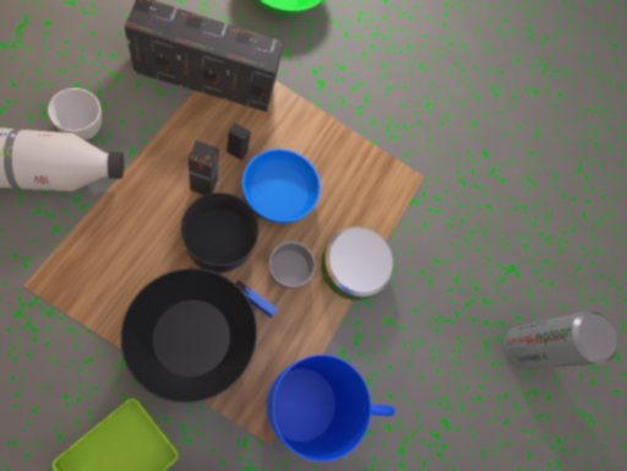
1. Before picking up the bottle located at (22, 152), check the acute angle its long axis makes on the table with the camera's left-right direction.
~1 degree.
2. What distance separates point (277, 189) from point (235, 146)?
~7.3 centimetres.
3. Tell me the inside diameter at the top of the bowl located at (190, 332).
~13.4 centimetres.
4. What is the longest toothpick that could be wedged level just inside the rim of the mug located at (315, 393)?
~8.9 centimetres.
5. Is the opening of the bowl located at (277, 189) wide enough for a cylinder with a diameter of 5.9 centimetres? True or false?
True.
